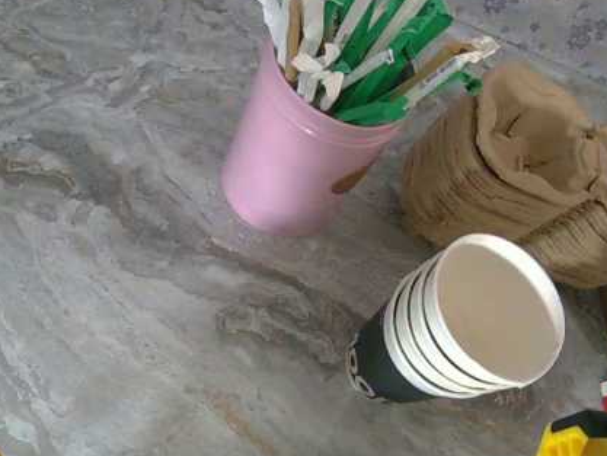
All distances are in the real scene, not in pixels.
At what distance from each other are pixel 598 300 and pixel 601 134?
0.187 m

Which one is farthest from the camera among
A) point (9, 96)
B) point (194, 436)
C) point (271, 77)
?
point (9, 96)

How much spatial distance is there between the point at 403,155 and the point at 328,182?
0.589 feet

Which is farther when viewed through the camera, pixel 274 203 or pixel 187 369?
pixel 274 203

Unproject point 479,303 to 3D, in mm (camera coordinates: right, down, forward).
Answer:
(119, 51, 388)

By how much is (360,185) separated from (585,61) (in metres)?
0.394

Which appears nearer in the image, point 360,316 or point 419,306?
point 419,306

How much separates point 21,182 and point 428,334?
0.325 meters

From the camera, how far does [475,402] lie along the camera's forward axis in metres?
0.474

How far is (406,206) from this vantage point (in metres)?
0.485

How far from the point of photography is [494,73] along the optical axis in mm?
425

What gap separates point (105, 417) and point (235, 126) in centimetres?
27.4

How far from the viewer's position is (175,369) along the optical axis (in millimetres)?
410

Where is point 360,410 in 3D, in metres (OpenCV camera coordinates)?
(0.044, 0.142, 0.440)

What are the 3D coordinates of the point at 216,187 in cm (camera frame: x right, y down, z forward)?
(-7.5, -3.4, 48.8)

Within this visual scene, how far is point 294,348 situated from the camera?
44.6 centimetres

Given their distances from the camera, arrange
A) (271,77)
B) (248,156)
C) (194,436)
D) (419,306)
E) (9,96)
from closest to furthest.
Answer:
1. (419,306)
2. (271,77)
3. (194,436)
4. (248,156)
5. (9,96)

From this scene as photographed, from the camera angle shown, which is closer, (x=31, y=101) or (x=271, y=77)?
(x=271, y=77)

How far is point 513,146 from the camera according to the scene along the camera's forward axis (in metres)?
0.468

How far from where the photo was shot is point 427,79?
331 mm

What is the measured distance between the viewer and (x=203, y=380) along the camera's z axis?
16.22 inches

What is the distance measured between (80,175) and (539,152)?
366 mm

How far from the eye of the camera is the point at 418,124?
594 mm
